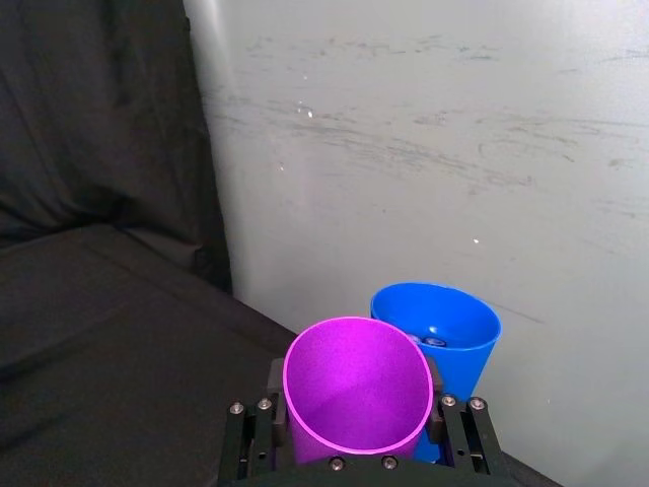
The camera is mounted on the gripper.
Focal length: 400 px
[request] Measure the purple cup at pixel column 356, row 391 to the spot at pixel column 296, row 176, straight line.
[reply] approximately 62.7 cm
[request] The purple cup at pixel column 356, row 391 closer than 20 cm to the lens?
[reply] yes
[request] Range to the spot at pixel column 378, row 75?
[reply] approximately 56.7 cm
[request] How far away does the spot at pixel column 524, row 370 sit from the point where this was shot?
[reply] approximately 57.6 cm
[request] How far from the camera would you say the spot at pixel column 525, row 87 is?
[reply] approximately 44.4 cm
[request] For the spot at pixel column 291, row 140 and the spot at pixel column 237, row 349, which is farther from the camera?
[reply] the spot at pixel column 291, row 140
